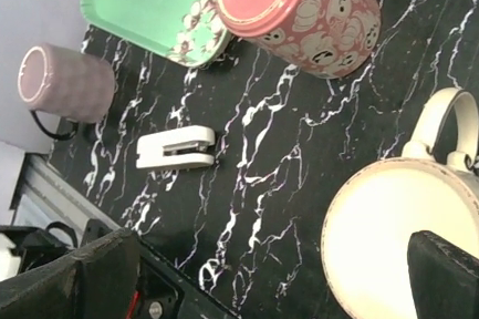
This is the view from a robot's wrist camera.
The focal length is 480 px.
### Which appears later when sweeping across the photo from right to left, the pale beige curved handle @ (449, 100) or the pink ceramic mug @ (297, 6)?
the pink ceramic mug

### Would a robot be mistaken if it reported that the pink ceramic mug appears right of the pale beige curved handle in the camera image?
yes

